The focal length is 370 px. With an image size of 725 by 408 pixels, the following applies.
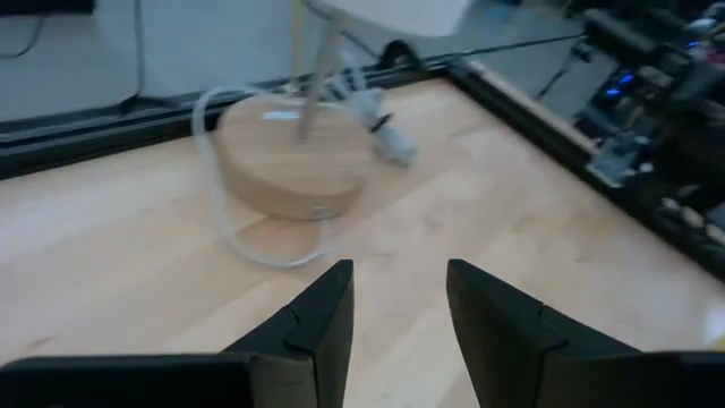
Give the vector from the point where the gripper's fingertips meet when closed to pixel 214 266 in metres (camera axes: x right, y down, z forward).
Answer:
(-0.115, 0.022, 0.146)

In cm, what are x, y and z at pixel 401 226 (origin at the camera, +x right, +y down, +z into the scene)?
(3.4, 1.7, 34.7)

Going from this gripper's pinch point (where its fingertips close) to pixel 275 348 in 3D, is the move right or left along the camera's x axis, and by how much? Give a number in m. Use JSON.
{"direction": "left", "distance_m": 0.025}

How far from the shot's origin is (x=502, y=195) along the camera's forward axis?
44.4 cm

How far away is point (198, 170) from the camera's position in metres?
0.308

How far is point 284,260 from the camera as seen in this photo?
0.278 m

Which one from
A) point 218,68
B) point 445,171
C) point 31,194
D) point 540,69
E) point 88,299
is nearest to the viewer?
point 88,299

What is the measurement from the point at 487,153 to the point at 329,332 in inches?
18.84

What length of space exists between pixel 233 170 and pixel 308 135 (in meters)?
0.075

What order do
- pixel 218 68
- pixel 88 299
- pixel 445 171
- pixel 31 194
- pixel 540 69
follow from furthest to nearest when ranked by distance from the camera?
pixel 540 69 > pixel 218 68 > pixel 445 171 > pixel 31 194 > pixel 88 299

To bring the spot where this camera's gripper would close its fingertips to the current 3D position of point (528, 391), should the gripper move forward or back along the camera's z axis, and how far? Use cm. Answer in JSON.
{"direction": "back", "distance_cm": 4.6}

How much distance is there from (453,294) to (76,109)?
1.723 metres

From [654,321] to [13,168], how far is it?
22.69 inches

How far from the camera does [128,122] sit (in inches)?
11.49

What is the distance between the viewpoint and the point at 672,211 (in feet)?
1.701

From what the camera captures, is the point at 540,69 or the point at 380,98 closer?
the point at 380,98

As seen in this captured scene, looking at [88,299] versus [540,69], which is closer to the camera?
[88,299]

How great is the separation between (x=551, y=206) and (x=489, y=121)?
0.588 feet

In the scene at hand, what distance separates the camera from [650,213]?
510mm

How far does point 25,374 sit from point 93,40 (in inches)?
85.88

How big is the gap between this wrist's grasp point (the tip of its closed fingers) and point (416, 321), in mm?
187

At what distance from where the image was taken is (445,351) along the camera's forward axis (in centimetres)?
27.3

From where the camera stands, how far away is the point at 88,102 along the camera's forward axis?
140.3cm

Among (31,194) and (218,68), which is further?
(218,68)

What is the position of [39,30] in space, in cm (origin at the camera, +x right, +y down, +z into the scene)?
(-141.9, -77.2, 158.2)

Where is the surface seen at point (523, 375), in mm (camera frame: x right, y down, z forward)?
(28, 30, 64)

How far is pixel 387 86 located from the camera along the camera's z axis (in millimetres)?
528
